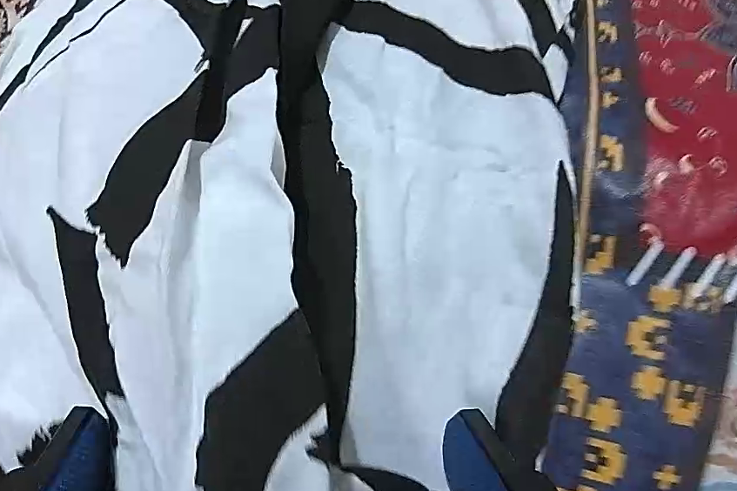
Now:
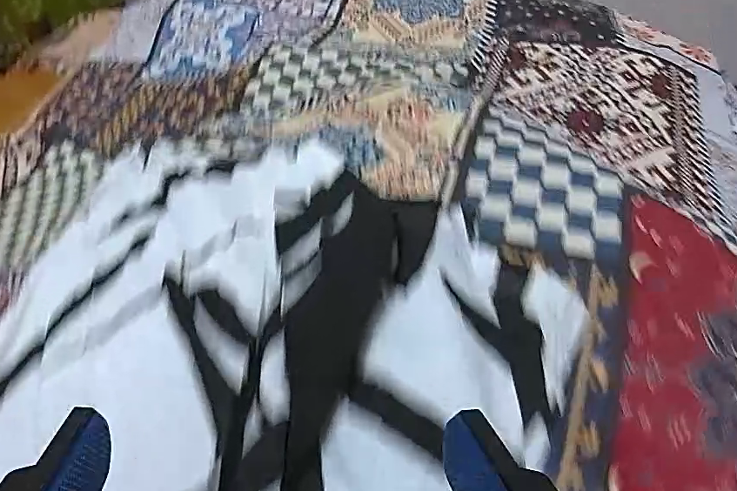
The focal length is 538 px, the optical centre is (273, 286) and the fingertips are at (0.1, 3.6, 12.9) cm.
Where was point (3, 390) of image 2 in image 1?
out of view
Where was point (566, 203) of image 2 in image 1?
out of view
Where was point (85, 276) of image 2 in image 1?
[69, 5]
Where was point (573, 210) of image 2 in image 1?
out of view
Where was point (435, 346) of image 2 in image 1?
out of view
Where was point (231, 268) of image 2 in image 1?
out of view
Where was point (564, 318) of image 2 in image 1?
out of view
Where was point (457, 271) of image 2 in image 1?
out of view
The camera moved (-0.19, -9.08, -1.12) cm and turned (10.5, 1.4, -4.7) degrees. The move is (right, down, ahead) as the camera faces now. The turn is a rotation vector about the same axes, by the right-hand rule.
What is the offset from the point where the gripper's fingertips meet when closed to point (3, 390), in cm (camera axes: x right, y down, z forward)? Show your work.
Same point in image 1: out of view, so can't triangulate
Depth ≈ 21.9 cm
Right of the camera ≈ -12.3 cm
Down from the camera ≈ 4.7 cm
From the fingertips = (right, down, depth) - fingertips = (-12.3, 4.7, 21.9) - (0.1, 3.6, 12.9) = (-12.4, 1.1, 9.0) cm
Between the fingers? no
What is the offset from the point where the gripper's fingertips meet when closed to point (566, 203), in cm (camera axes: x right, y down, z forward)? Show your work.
Same point in image 1: out of view, so can't triangulate
Depth ≈ 24.2 cm
Right of the camera ≈ 14.9 cm
Down from the camera ≈ -4.2 cm
From the fingertips = (right, down, depth) - fingertips = (14.9, -4.2, 24.2) - (0.1, 3.6, 12.9) = (14.8, -7.8, 11.3) cm
Between the fingers? no
